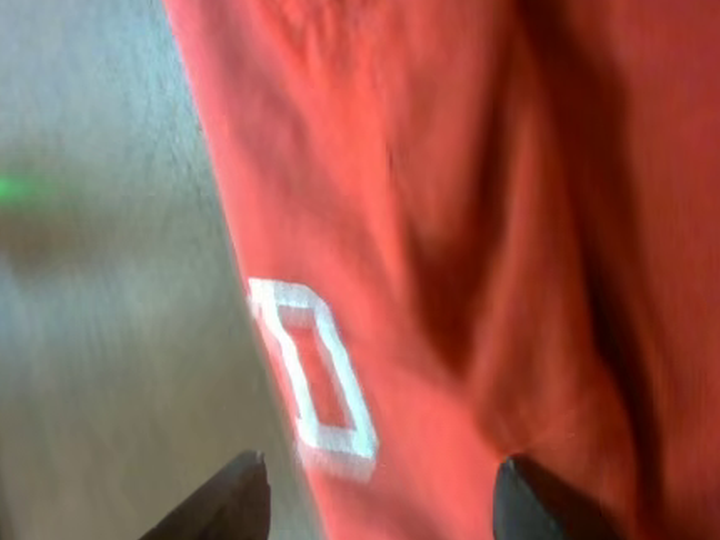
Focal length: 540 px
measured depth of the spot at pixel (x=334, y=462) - 121 mm
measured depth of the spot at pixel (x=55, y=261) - 206 mm
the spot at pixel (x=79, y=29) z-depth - 193 mm
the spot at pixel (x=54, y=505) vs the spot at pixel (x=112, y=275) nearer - The spot at pixel (x=112, y=275)
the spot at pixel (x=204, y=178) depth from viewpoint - 155 mm
